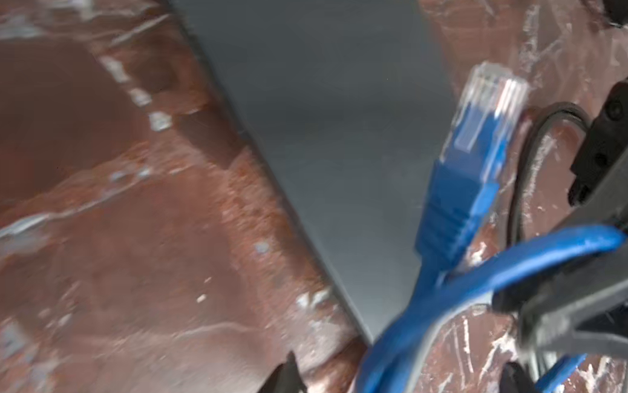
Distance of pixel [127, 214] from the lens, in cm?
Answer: 15.5 cm
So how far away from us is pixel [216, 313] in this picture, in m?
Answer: 0.170 m
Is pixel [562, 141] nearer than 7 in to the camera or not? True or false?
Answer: false
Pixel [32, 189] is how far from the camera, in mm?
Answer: 143 mm
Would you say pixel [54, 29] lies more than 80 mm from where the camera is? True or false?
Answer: true
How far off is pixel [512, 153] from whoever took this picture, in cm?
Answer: 26.2 cm
